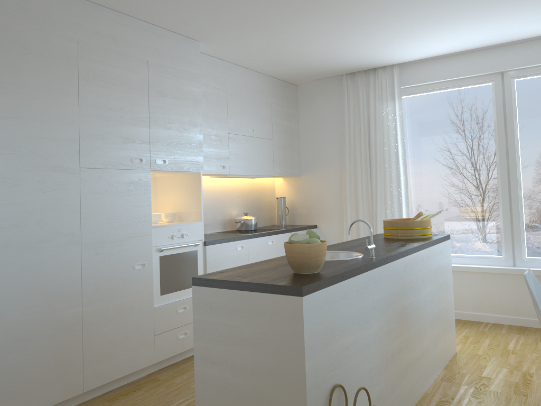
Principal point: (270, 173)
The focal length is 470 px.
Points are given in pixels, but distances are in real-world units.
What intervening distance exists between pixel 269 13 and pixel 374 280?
2.16 metres

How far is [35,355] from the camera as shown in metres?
2.76

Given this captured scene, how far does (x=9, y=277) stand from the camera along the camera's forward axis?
8.76 ft

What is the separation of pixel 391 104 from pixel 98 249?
3447 millimetres

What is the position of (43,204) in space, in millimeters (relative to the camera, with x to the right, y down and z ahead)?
(-1389, 189, 2863)

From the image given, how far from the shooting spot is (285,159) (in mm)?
5561

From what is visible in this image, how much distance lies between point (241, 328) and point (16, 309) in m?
1.50

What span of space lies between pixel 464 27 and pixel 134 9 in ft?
8.96

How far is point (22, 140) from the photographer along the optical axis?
2777 millimetres

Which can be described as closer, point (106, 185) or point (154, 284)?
point (106, 185)

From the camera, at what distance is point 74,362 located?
9.74ft

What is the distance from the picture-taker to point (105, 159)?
3.25 meters

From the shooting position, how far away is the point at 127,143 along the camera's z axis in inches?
134

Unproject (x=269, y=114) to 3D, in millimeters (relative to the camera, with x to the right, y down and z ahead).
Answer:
(-15, -667, 5337)

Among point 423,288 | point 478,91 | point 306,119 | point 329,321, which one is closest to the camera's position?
point 329,321

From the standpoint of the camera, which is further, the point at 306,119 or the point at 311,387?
the point at 306,119

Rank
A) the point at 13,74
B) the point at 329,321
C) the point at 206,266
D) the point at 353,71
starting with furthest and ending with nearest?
the point at 353,71 → the point at 206,266 → the point at 13,74 → the point at 329,321

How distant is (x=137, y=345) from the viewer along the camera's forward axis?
338cm

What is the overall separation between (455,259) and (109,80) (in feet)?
12.3

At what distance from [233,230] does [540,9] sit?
11.5 ft

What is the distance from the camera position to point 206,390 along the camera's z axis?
2.13 metres

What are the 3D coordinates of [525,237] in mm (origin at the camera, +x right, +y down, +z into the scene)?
(2465, 620, 4522)

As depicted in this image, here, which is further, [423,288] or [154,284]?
[154,284]
